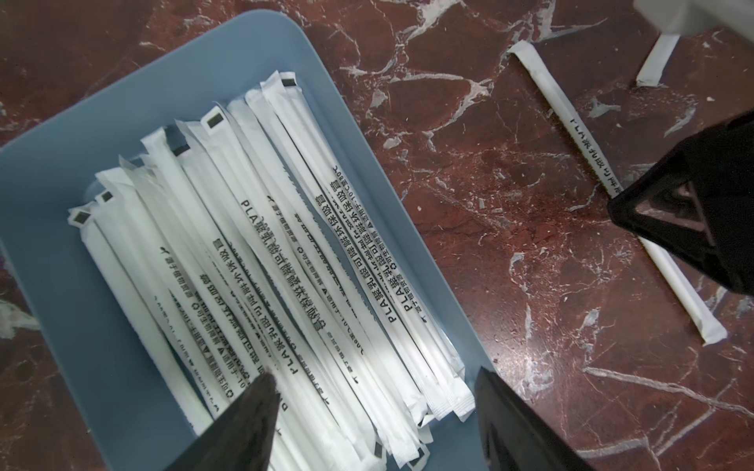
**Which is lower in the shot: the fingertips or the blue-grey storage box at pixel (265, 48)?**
The fingertips

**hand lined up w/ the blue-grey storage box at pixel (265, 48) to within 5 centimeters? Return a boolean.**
False

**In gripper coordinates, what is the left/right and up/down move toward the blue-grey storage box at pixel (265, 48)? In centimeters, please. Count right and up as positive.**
-6.9, 11.0

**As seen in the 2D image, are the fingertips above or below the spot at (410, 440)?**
Above

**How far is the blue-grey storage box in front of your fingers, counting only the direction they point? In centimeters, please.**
13.2

